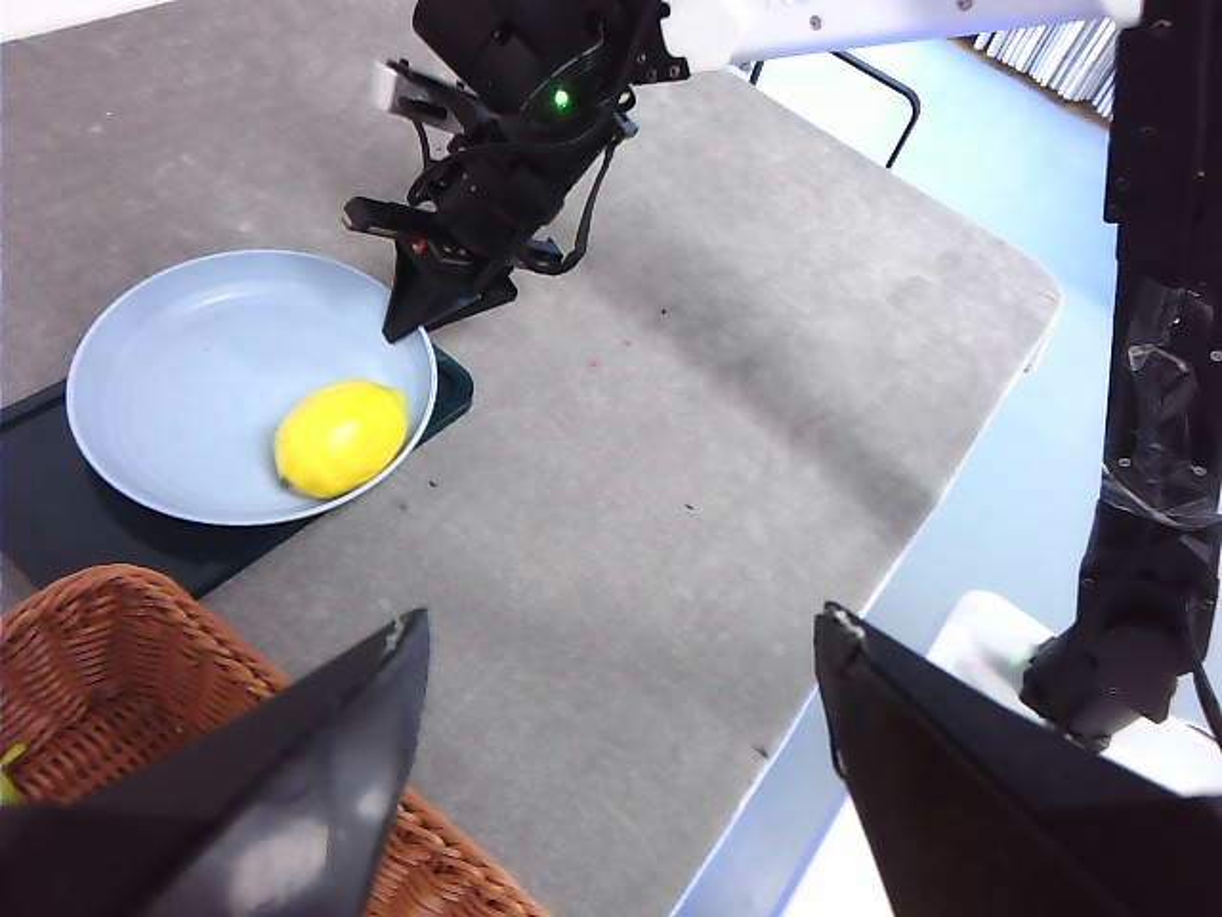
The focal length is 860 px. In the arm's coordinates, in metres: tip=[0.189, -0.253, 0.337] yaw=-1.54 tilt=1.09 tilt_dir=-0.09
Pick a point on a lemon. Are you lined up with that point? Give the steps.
Lemon: pixel (346, 430)
Where the gripper would land, going straight down: below the picture
Offset right in the picture ≈ -0.099 m
Offset up in the picture ≈ 0.264 m
Picture right, in the arm's axes = (cos(yaw), sin(yaw)) = (cos(-1.54), sin(-1.54)) = (0.031, -1.000)
Picture up, in the arm's axes = (-sin(yaw), cos(yaw)) = (1.000, 0.031)
Move = offset right * picture right + offset up * picture up = -0.099 * (0.031, -1.000) + 0.264 * (1.000, 0.031) = (0.261, 0.107) m
New position = tip + move = (0.189, -0.253) + (0.261, 0.107) = (0.450, -0.146) m
Length of the move = sqrt(0.261^2 + 0.107^2) = 0.282 m
Lined up (within 0.02 m)? 0.282 >= 0.02, so no
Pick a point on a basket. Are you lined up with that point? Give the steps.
Basket: pixel (121, 667)
Where the gripper would land, going straight down: below the picture
Offset right in the picture ≈ -0.175 m
Offset up in the picture ≈ 0.131 m
Picture right, in the arm's axes = (cos(yaw), sin(yaw)) = (cos(-1.54), sin(-1.54)) = (0.031, -1.000)
Picture up, in the arm's axes = (-sin(yaw), cos(yaw)) = (1.000, 0.031)
Move = offset right * picture right + offset up * picture up = -0.175 * (0.031, -1.000) + 0.131 * (1.000, 0.031) = (0.126, 0.179) m
New position = tip + move = (0.189, -0.253) + (0.126, 0.179) = (0.315, -0.074) m
Length of the move = sqrt(0.126^2 + 0.179^2) = 0.219 m
Lined up (within 0.02 m)? 0.219 >= 0.02, so no
